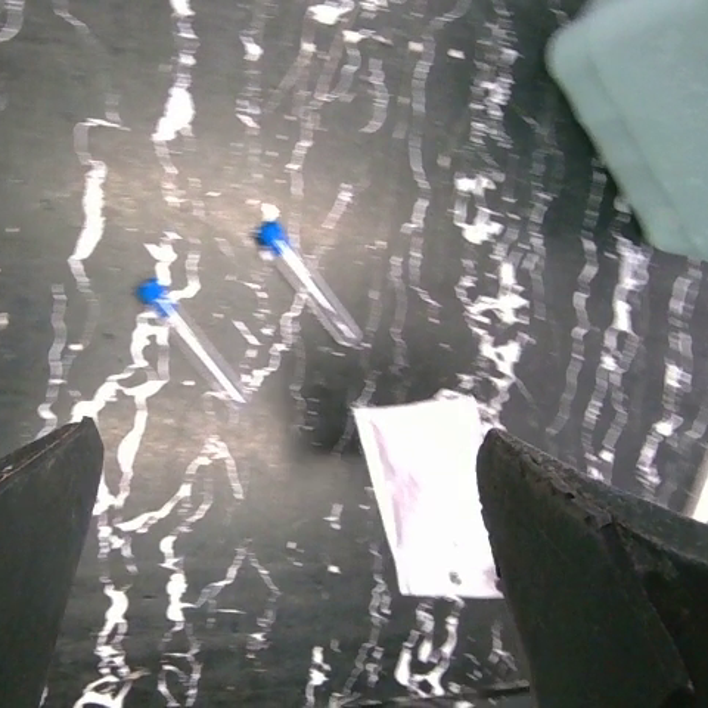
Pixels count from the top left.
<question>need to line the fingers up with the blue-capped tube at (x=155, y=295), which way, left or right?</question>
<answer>left</answer>
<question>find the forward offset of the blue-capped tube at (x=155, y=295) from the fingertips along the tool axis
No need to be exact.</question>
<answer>about 15 cm</answer>
